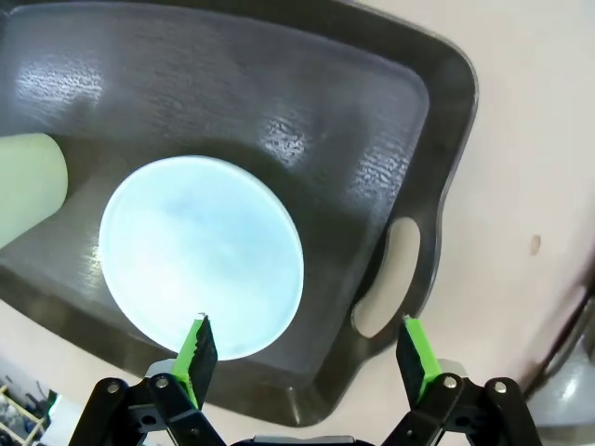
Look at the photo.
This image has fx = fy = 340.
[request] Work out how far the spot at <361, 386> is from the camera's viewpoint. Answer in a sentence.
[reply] It's about 0.258 metres away.
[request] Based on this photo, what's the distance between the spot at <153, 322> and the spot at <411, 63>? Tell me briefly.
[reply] ~0.209 metres
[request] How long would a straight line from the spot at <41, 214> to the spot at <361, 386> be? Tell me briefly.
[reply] Around 0.282 metres.
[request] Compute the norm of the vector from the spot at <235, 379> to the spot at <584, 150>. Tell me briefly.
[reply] Close to 0.326 metres.
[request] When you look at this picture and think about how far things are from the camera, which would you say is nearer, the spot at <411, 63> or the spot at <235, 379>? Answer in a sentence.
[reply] The spot at <411, 63> is nearer.
